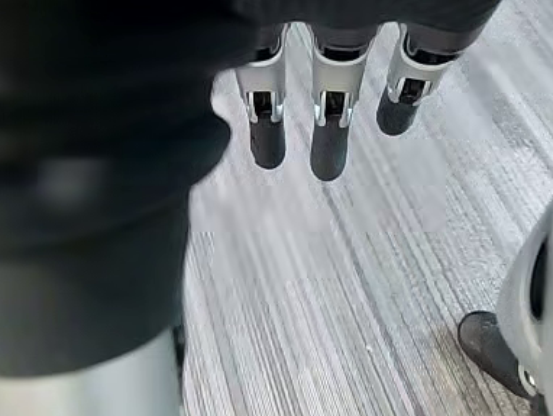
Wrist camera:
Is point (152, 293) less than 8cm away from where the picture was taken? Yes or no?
yes
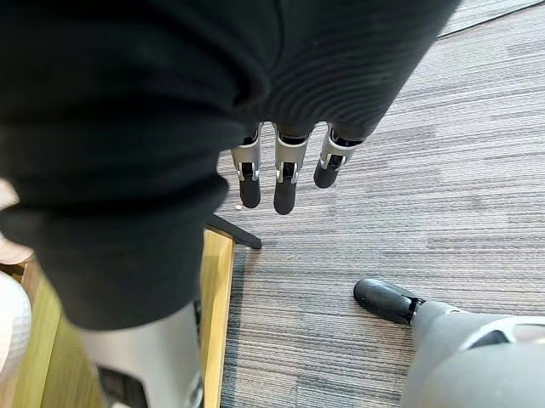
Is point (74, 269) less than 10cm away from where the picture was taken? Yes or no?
yes
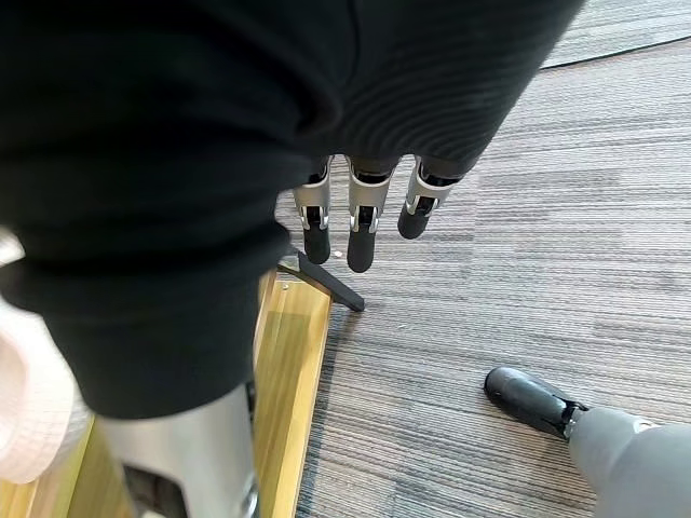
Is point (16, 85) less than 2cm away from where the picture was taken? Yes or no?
no
